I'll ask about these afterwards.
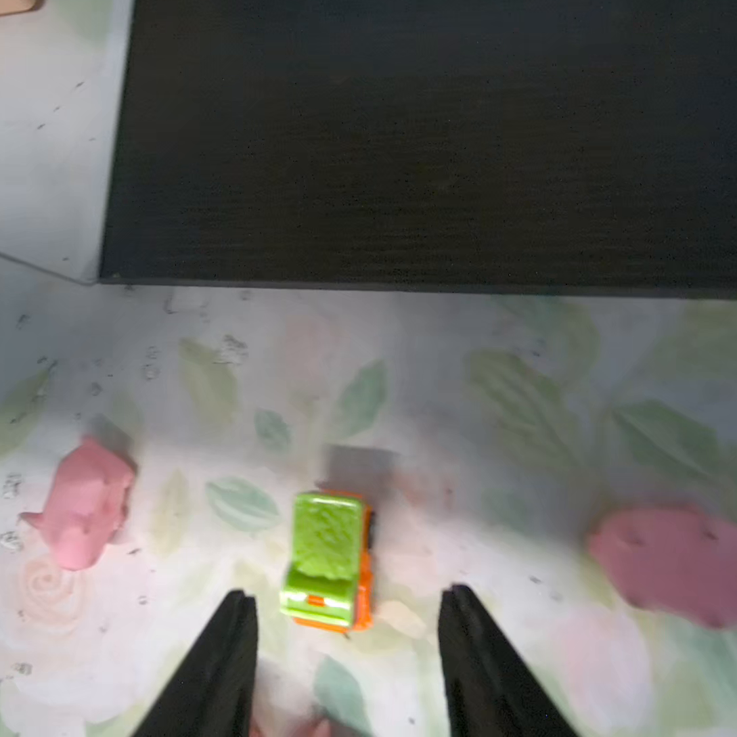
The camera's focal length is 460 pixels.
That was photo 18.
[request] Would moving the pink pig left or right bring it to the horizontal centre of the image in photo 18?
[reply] right
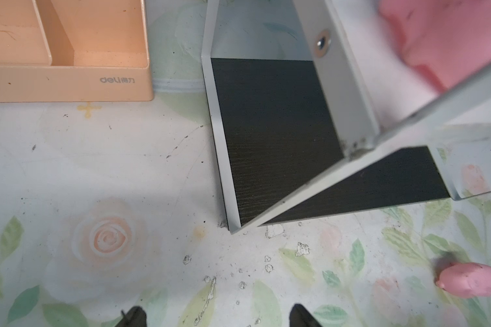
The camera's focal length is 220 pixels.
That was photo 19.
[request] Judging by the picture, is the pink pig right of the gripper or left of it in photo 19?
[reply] right
